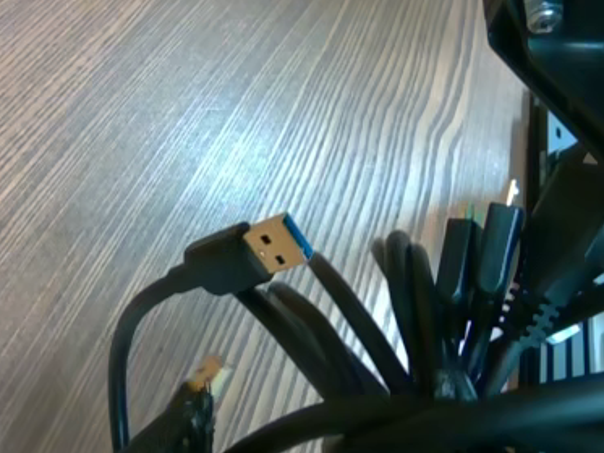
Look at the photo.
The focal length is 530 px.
How far is the surface at <481, 73> from me, looking through this camera? -> 53.2cm
Which one's further back, the surface at <157, 97> or the surface at <122, 222>? -> the surface at <157, 97>
Say the depth of the surface at <63, 314>. -> 25.5cm
Is the surface at <15, 410> less than 10cm out from the lens? -> no
